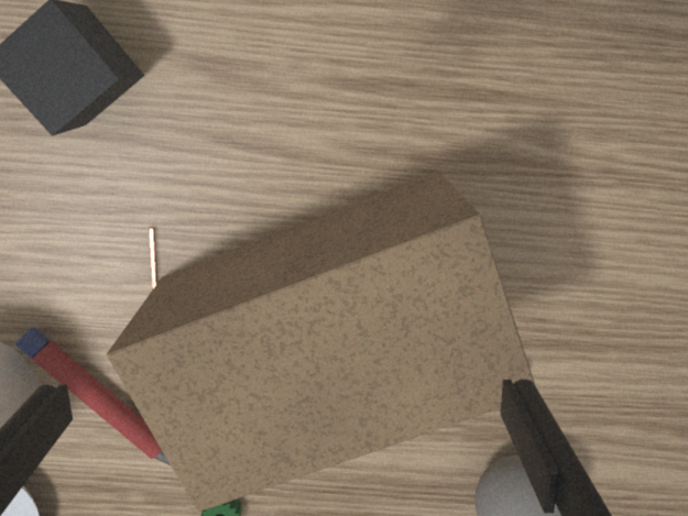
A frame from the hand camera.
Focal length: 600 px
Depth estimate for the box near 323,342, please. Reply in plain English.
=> The distance from the camera to the box near 323,342 comes out to 25.5 centimeters.
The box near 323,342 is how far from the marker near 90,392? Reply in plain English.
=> In the real scene, the marker near 90,392 and the box near 323,342 are separated by 17.4 centimeters, point to point.
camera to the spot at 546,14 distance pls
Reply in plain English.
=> The distance between the lens and the spot at 546,14 is 30.4 centimeters.
